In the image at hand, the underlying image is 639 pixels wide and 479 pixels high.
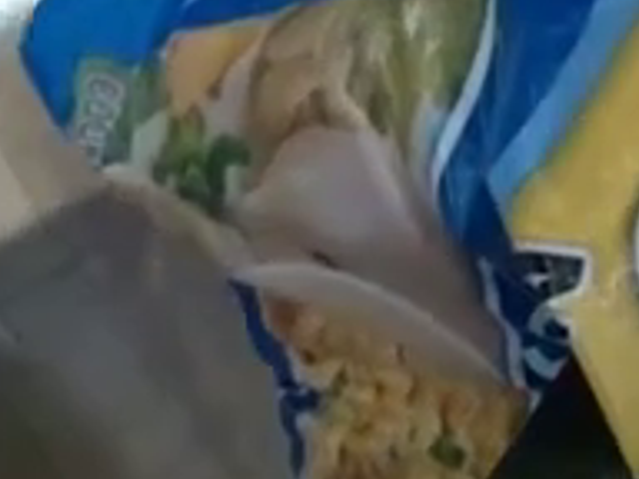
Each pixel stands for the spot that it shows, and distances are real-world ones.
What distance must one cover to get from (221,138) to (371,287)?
0.024m

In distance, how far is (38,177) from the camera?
273mm

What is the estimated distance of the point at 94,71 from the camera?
13.0 cm

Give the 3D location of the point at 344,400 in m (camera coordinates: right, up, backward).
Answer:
(0.003, -0.018, -0.122)

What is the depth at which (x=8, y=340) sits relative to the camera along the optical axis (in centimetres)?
26.0

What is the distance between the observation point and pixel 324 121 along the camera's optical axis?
0.352 feet

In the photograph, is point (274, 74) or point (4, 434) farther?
point (4, 434)

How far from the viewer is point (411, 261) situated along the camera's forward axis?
4.10 inches

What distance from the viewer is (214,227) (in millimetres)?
120

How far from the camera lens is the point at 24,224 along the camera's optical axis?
269mm

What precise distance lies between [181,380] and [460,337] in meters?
0.177

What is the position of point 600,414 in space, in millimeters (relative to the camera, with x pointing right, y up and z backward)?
(24, -15, -89)

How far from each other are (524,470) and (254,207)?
0.048 metres

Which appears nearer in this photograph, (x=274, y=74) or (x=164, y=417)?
(x=274, y=74)

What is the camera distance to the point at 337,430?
4.87 inches

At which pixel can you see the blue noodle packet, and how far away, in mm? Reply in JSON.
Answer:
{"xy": [584, 254], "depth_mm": 87}

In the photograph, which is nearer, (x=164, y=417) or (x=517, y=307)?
(x=517, y=307)
